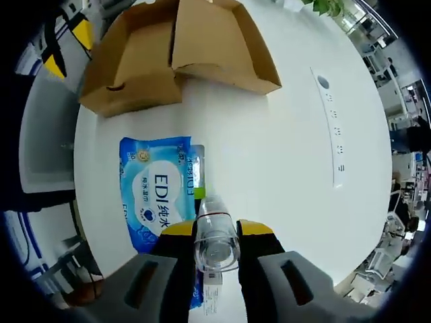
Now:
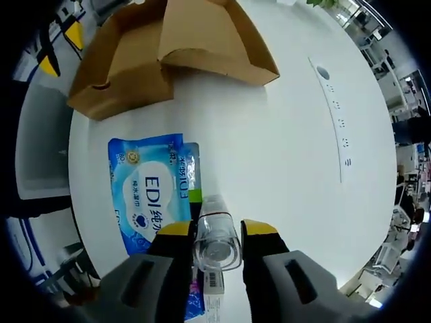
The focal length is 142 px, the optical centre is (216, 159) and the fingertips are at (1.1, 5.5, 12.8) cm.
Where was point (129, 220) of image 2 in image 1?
[137, 214]
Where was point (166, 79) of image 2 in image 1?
[178, 85]
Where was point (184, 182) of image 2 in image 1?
[191, 180]
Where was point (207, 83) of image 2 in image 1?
[215, 89]
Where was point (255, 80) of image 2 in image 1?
[258, 89]
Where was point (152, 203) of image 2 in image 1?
[160, 199]
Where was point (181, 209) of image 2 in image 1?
[187, 205]
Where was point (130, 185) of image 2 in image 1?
[140, 181]
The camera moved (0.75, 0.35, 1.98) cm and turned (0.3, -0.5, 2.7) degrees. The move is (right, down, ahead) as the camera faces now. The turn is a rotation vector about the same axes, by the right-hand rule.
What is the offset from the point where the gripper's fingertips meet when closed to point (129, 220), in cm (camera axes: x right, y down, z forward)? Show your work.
Match in image 1: (137, 214)
Lens distortion: too large to triangulate
Depth by eye: about 15.2 cm
Right of the camera: about -11.6 cm
Down from the camera: about 8.2 cm
From the fingertips = (right, down, depth) - fingertips = (-11.6, 8.2, 15.2) - (1.1, 5.5, 12.8) = (-12.7, 2.7, 2.4) cm
If I closed now, would that point be between the fingertips? no
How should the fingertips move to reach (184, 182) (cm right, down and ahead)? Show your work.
Match in image 1: (191, 180)
Lens distortion: small
Corrected for the turn = (191, 180) rotated by (-0.3, 0.5, -2.7) degrees = (193, 182)
Parallax in x = 193 - 184 = 9 px, too small to triangulate
Depth by eye: about 15.3 cm
Right of the camera = (x - centre x) * depth / focal length = (184 - 216) * 15.3 / 142 = -3.4 cm
Down from the camera = (y - centre y) * depth / focal length = (182 - 159) * 15.3 / 142 = 2.5 cm
From the fingertips = (right, down, depth) - fingertips = (-3.4, 2.5, 15.3) - (1.1, 5.5, 12.8) = (-4.5, -3.0, 2.5) cm
If I closed now, would that point be between the fingertips? no
